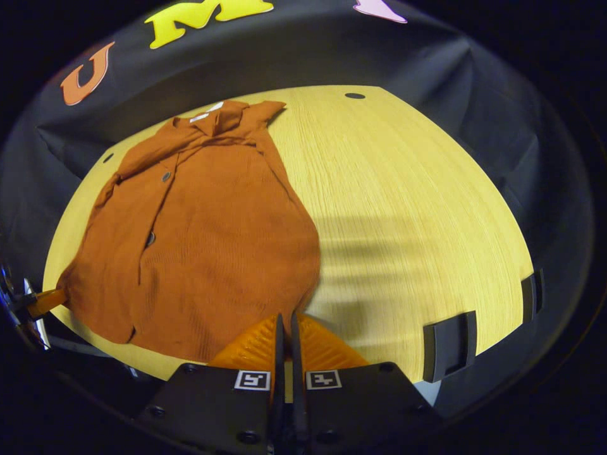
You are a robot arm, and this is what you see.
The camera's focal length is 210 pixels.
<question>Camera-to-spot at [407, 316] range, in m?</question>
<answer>0.154</answer>
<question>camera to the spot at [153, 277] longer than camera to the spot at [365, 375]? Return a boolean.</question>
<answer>true</answer>
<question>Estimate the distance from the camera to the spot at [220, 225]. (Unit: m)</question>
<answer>0.215</answer>
